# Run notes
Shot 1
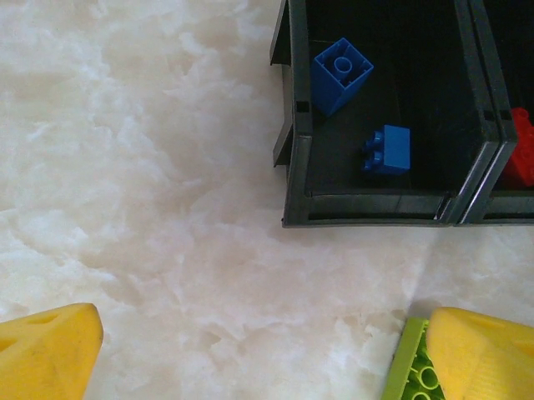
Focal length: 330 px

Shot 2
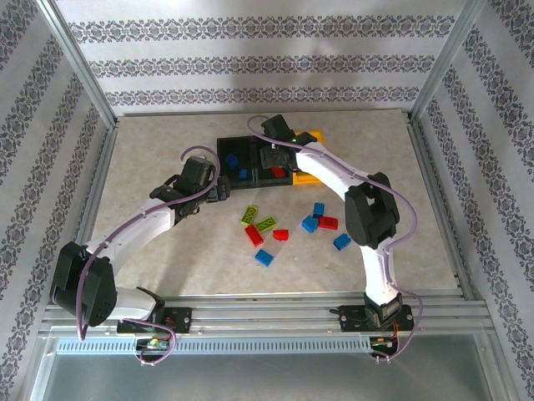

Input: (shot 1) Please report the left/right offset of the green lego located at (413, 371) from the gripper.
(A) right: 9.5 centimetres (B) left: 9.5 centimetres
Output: (A) right: 9.5 centimetres
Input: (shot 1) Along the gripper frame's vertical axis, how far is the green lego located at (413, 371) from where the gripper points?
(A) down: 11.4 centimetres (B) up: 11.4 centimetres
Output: (A) down: 11.4 centimetres
